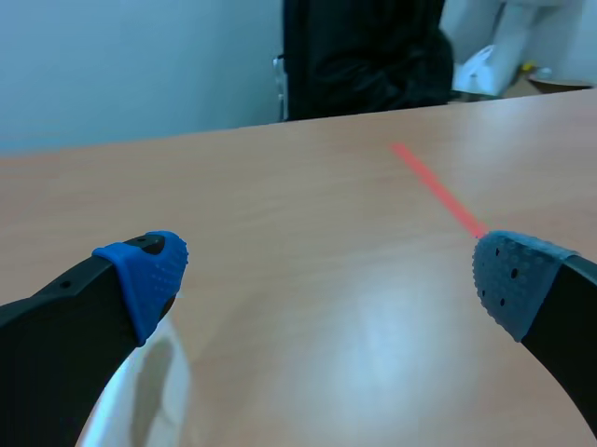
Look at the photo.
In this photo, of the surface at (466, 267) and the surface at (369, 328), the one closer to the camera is the surface at (369, 328).
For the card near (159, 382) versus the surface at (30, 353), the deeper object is the card near (159, 382).
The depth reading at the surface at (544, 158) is 45.2 centimeters.
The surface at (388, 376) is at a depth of 25.4 centimeters.
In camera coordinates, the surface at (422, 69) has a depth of 72.3 centimeters.
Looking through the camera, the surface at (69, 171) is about 40.4 centimeters away.
